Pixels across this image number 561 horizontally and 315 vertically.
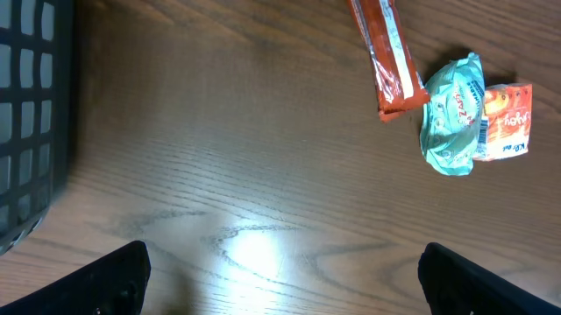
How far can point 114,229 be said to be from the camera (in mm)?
311

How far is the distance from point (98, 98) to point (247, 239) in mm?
213

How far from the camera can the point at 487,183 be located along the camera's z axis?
13.15 inches

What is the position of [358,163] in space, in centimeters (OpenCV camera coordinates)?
(8.5, 0.6, 31.6)

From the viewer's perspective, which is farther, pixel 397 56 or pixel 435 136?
pixel 435 136

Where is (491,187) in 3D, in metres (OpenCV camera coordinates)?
(0.249, 0.035, 0.336)

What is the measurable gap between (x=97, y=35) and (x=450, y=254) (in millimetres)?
324

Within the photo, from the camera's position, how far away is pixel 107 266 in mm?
76

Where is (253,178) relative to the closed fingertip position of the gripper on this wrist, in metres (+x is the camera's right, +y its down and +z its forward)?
(-0.030, -0.011, 0.216)

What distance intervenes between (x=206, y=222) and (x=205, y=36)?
19.6 cm

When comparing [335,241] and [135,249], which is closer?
[135,249]

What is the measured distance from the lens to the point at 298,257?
13.21 inches

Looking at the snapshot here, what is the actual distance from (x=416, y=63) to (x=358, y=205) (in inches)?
6.53

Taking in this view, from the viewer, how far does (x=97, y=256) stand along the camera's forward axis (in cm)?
31.7

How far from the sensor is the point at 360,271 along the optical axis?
346mm

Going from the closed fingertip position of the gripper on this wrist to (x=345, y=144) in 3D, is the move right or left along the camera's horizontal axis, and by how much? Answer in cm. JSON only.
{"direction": "right", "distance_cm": 7.0}

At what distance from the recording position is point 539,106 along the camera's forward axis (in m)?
0.319

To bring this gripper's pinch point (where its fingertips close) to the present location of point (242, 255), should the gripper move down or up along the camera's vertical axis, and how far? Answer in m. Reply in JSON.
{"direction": "down", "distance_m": 0.080}

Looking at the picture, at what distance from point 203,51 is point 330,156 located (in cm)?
16.8

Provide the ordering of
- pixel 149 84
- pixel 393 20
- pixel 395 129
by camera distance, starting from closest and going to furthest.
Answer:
pixel 393 20, pixel 149 84, pixel 395 129

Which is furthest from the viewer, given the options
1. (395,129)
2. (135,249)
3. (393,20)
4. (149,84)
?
(395,129)

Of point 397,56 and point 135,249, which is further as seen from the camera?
point 397,56

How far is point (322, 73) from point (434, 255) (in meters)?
0.236

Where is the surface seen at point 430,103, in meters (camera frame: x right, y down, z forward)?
(0.148, -0.054, 0.282)

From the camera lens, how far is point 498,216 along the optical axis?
0.345m

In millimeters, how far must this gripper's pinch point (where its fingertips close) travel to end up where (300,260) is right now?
257

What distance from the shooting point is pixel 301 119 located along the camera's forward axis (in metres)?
0.300
